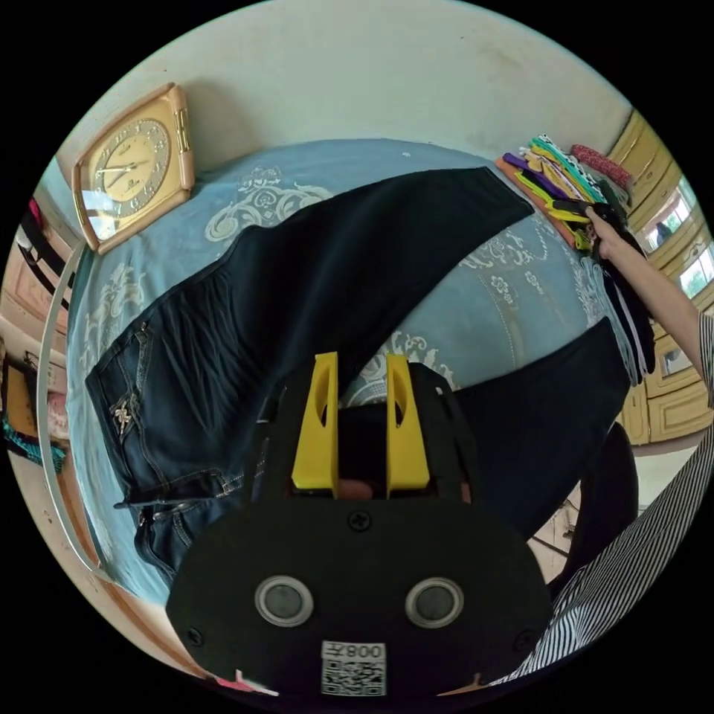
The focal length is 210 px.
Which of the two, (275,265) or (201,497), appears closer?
(201,497)

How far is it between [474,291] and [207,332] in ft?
1.65

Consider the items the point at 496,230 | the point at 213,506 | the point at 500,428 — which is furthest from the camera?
the point at 496,230

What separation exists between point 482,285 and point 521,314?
117 millimetres

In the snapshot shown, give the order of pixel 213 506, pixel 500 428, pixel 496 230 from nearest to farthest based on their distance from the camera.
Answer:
pixel 213 506, pixel 500 428, pixel 496 230

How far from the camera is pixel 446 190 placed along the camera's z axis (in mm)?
441

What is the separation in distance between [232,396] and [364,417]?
19.5cm

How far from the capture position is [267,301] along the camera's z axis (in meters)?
0.31

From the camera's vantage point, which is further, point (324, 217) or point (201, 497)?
point (324, 217)

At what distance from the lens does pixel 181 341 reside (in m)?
0.28

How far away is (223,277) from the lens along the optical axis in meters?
0.31

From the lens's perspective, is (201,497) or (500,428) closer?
(201,497)

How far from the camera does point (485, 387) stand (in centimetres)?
32.3

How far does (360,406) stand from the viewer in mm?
296

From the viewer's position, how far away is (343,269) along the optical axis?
13.56 inches

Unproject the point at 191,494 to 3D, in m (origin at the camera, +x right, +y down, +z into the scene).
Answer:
(-0.246, 0.193, 0.207)

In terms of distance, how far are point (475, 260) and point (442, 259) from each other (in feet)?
0.33

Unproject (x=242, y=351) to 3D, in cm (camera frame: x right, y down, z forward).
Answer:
(-17.6, -1.7, 28.6)

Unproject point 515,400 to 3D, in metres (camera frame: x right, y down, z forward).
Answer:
(0.290, 0.069, 0.319)

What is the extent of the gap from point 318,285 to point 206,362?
222 millimetres

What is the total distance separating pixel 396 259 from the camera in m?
0.36

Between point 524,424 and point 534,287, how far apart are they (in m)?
0.35

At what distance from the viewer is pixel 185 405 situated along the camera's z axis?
0.835 feet
